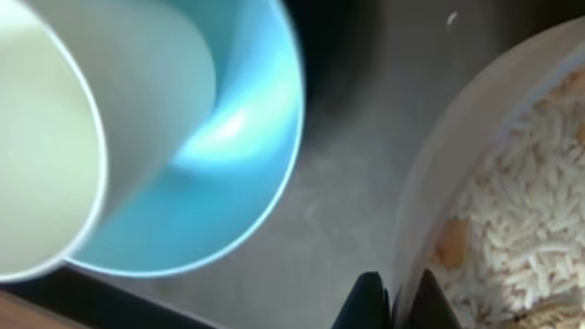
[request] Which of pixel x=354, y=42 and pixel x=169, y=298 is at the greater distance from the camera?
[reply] pixel x=169, y=298
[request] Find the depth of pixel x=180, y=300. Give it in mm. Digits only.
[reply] 249
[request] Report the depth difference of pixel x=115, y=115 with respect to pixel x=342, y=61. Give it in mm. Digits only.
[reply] -60
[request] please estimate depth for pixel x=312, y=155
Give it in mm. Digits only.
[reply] 215
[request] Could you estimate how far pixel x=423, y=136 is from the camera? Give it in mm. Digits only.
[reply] 201
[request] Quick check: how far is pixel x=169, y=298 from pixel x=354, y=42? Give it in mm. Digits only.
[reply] 132
